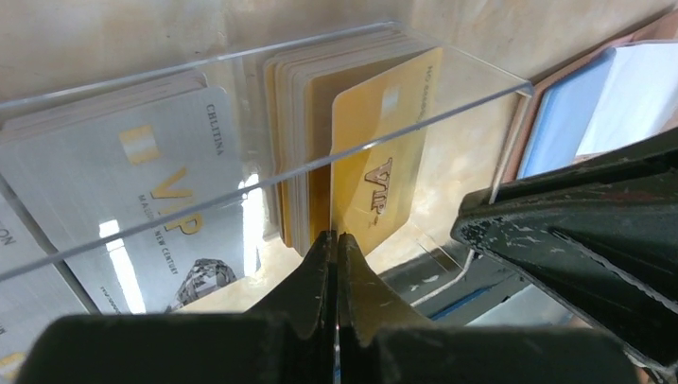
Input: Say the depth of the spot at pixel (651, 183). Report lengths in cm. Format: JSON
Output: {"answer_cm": 11.4}
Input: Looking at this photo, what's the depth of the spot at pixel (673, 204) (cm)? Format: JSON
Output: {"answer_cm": 10.5}
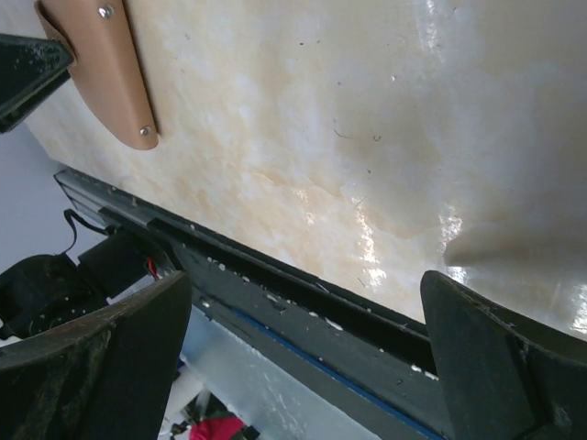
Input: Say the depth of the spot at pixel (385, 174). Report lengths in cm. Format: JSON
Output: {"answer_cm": 14.1}
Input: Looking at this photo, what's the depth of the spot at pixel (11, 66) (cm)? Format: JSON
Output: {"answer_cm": 21.6}
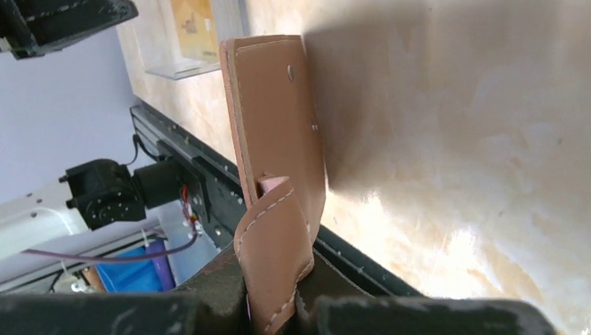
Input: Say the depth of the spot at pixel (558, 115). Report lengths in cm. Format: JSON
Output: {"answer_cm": 13.1}
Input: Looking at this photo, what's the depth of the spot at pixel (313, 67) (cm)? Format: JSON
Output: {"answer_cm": 23.3}
